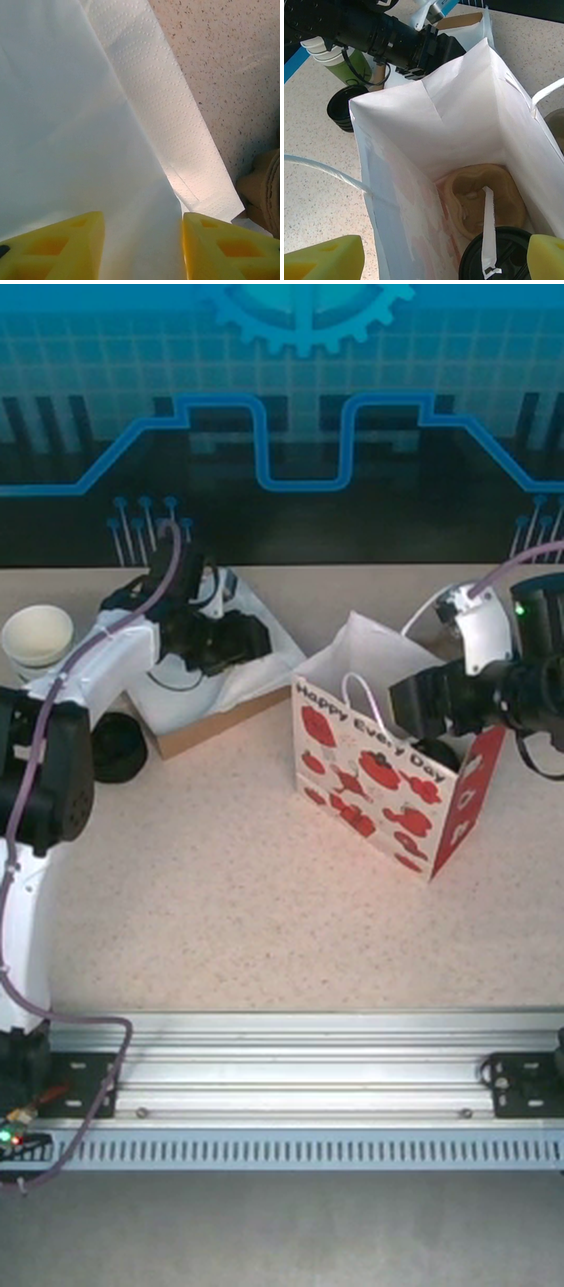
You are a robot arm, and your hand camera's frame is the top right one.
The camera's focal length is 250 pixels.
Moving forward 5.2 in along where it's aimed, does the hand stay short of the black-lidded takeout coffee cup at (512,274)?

no

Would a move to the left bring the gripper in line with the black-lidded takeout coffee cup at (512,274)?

no

